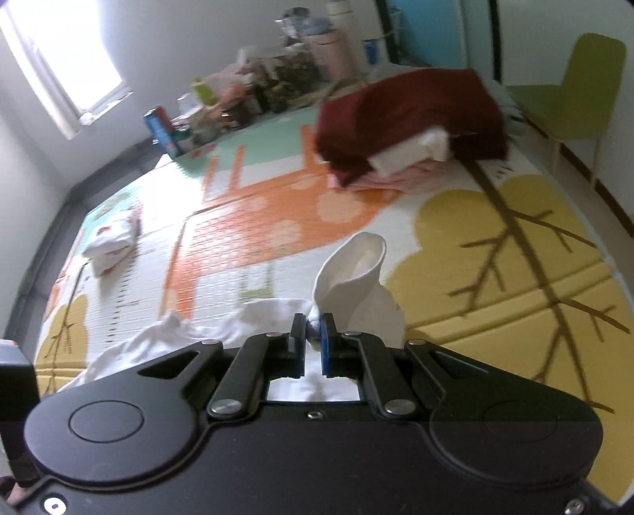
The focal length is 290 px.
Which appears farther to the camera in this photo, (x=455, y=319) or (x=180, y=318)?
(x=180, y=318)

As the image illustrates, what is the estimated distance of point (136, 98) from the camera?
121.1 centimetres

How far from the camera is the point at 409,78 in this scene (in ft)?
1.207

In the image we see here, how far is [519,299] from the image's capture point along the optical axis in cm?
24.8

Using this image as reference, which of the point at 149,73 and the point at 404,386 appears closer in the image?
the point at 404,386

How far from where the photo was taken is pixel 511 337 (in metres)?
0.229

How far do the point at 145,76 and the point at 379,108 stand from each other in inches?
55.53

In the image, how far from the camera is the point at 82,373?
35.0 centimetres

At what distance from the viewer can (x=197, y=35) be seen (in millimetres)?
1036

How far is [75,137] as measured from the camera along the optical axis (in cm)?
126.6

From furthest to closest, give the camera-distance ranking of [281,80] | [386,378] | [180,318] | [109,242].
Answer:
[281,80], [109,242], [180,318], [386,378]

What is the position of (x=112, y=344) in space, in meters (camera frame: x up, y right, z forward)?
(-0.152, -0.325, 0.376)

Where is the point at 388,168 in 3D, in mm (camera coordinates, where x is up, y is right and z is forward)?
(107, 96, 369)

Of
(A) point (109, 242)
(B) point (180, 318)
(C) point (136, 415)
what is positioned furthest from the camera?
(A) point (109, 242)

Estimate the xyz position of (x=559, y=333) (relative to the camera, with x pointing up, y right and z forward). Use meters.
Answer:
(-0.083, 0.241, 0.209)

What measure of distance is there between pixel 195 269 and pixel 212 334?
12.8 cm

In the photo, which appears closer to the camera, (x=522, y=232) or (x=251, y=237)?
(x=522, y=232)

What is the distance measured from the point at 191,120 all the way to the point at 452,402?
842 millimetres

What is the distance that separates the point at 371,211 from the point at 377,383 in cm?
33.3

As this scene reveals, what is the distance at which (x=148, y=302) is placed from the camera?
0.405 meters

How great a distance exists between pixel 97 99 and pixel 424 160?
1.917 metres

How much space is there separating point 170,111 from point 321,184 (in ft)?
4.243

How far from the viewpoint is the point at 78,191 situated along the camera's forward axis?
151.9 cm
